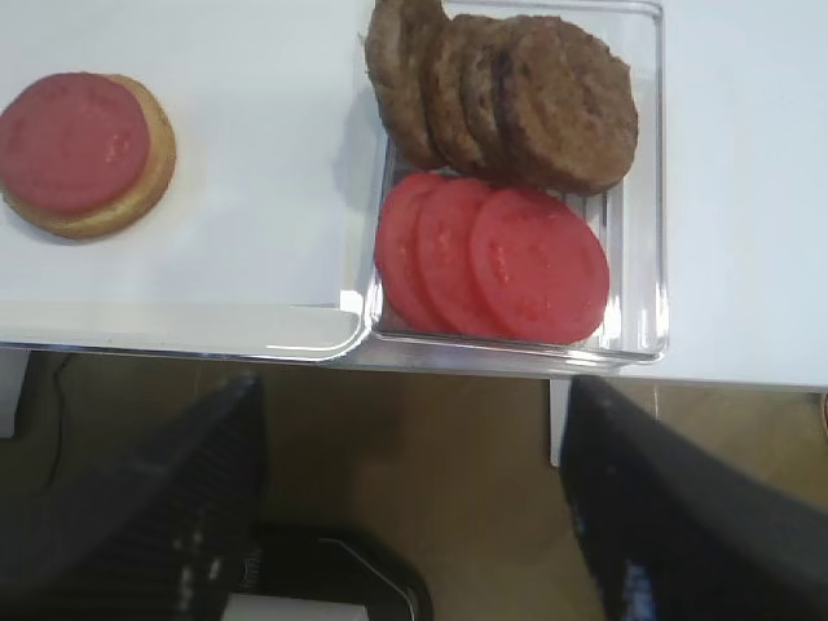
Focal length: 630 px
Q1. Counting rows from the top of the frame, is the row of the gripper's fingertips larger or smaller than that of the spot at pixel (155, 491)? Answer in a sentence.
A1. The row number is smaller for the gripper's fingertips.

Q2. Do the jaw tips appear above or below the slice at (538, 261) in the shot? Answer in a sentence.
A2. The jaw tips appear below the slice at (538, 261) in the shot.

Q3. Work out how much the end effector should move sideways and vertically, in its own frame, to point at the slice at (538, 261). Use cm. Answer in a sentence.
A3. The gripper should go 6.1 centimeters right and 3.2 centimeters down.

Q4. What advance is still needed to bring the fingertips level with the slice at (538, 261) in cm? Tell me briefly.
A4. Around 18.8 centimeters forward.

